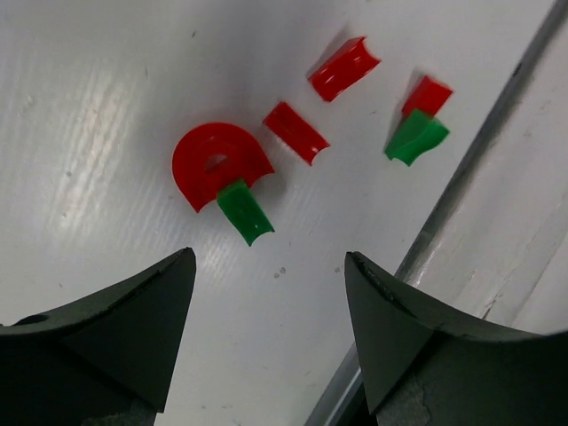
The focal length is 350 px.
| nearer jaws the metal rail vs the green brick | green brick |
